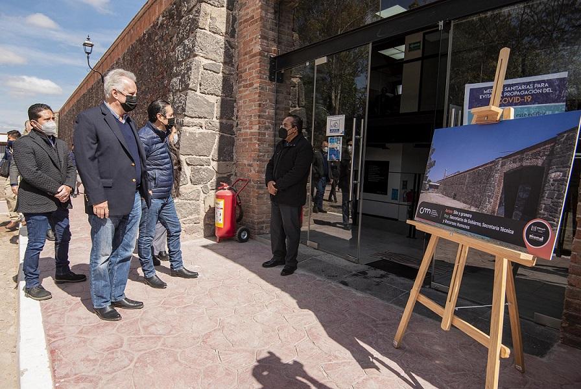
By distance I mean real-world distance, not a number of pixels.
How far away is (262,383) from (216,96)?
16.5 ft

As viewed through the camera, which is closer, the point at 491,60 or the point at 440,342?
the point at 440,342

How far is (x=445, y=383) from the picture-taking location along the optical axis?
2.37 metres

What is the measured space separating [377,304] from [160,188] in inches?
106

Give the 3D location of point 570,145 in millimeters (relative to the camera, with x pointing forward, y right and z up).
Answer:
(1912, 1558, 274)

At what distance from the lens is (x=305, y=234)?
611 cm

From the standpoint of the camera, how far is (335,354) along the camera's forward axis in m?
2.68

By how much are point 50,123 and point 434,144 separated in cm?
380

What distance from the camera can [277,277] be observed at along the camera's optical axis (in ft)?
14.2

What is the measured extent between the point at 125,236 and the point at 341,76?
3724 mm

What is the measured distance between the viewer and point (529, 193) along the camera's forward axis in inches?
79.7

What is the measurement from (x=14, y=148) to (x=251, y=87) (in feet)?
11.9

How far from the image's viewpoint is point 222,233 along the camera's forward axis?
5773 millimetres

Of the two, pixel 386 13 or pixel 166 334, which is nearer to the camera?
pixel 166 334

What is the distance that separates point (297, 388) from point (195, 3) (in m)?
6.10

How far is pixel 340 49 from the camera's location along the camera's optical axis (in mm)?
4910

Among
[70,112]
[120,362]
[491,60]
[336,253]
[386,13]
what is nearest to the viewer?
[120,362]

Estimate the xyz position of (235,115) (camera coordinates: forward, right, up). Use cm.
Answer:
(642, -104, 147)

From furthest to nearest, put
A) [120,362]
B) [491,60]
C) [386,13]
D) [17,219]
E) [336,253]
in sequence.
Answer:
[17,219], [336,253], [386,13], [491,60], [120,362]

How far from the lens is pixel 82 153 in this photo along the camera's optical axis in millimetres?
2762

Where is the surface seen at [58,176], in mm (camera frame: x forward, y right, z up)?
(3709, -2504, 196)

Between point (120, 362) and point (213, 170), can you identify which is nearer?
point (120, 362)

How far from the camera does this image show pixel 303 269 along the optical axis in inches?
184
